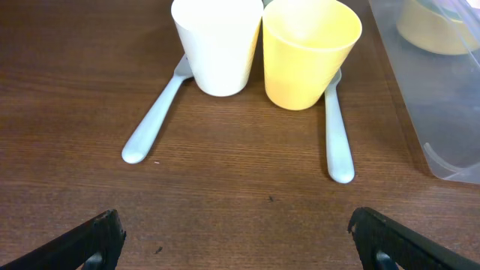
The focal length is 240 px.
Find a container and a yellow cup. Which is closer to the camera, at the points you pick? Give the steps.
Container: pixel (429, 28), depth ≈ 26.9 cm
Yellow cup: pixel (312, 27), depth ≈ 22.3 cm
Compare the depths: 22.3 < 26.9
Closer: yellow cup
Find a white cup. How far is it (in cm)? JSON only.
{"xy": [222, 71], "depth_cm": 22.0}
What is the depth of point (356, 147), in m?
0.225
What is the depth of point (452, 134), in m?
0.232
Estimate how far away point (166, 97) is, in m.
0.245
